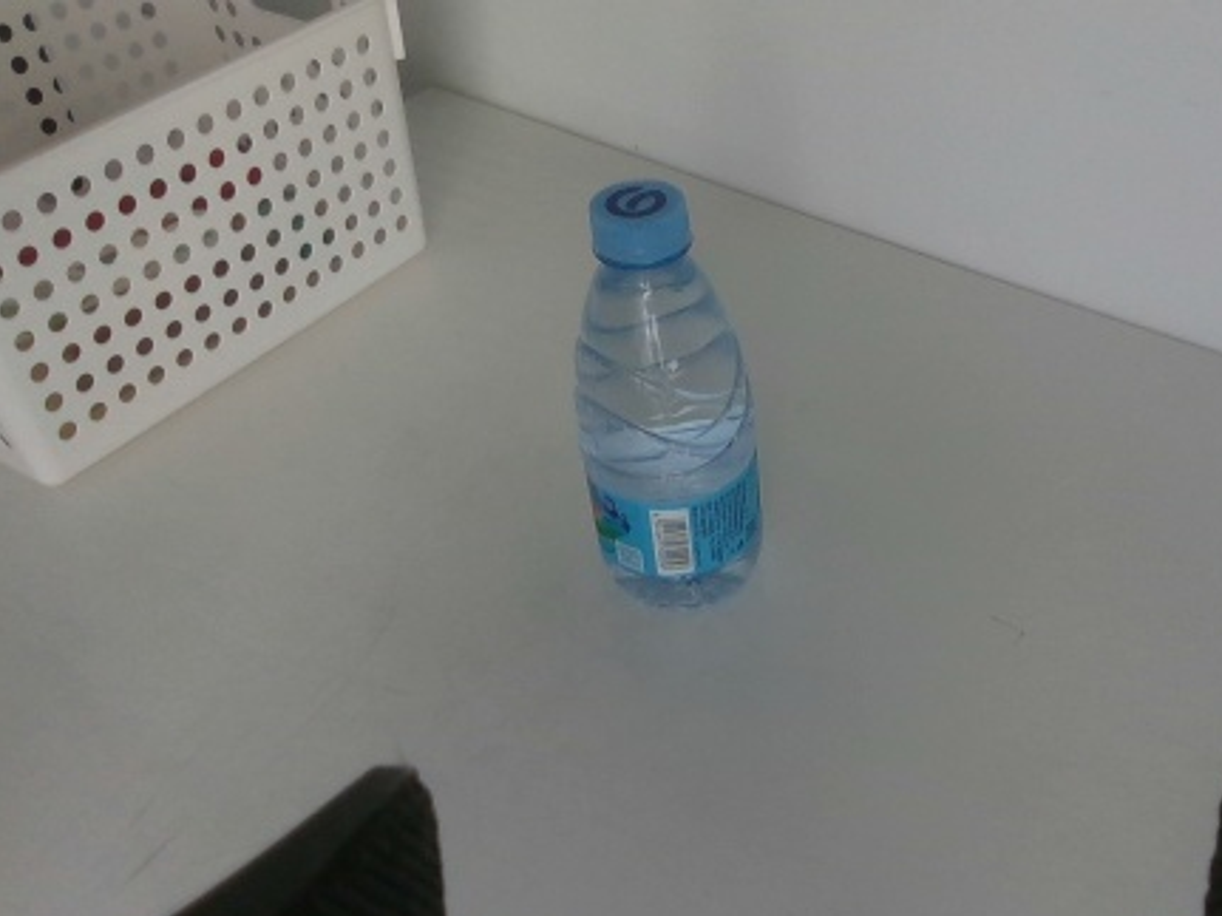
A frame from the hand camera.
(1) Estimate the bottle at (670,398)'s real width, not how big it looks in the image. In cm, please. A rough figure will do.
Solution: 6 cm, roughly.
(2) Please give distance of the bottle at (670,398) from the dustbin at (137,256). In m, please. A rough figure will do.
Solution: Just about 0.27 m.
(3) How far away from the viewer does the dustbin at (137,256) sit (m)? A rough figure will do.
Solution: Depth: 0.55 m.
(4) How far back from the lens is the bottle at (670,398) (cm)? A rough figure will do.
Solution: Roughly 43 cm.
